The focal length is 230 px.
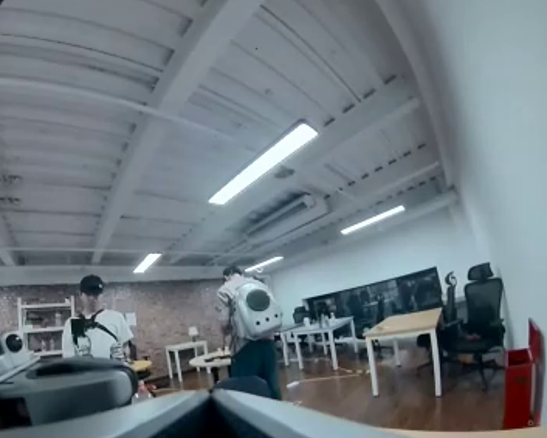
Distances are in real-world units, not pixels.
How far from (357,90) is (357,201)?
2187mm

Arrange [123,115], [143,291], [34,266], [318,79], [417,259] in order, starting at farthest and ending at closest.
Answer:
[417,259] > [143,291] > [34,266] > [318,79] > [123,115]

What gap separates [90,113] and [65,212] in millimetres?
1619

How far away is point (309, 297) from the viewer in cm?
509.1

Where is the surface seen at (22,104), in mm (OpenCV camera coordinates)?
(-1698, -979, 1047)

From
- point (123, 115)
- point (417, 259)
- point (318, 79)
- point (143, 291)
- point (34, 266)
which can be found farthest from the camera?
point (417, 259)

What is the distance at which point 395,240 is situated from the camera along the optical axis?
4.749 metres

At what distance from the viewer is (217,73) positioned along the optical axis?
171.7 centimetres

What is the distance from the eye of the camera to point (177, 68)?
1.359 m

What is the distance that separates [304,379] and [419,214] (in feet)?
11.804

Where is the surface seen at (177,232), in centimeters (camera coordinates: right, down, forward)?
(-161.7, 20.1, 374.4)

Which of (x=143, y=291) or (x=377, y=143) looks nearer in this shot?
(x=377, y=143)

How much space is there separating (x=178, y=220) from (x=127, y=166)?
5.461 ft

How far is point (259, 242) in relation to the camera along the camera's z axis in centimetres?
433.6

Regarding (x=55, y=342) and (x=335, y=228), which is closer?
(x=55, y=342)

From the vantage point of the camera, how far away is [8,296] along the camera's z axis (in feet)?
6.448

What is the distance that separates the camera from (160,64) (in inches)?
56.74

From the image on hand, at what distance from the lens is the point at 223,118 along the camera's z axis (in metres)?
2.152

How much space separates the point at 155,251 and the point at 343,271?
12.561ft

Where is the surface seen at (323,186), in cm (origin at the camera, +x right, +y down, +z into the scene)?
(78.8, -52.0, 386.6)

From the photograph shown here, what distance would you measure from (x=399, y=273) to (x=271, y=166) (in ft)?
12.863

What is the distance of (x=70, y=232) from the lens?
261.2 centimetres

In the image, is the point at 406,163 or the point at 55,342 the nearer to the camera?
the point at 55,342
